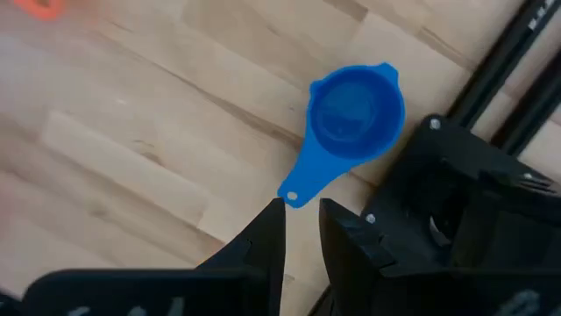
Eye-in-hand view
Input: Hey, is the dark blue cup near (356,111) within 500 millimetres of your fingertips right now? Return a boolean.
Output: true
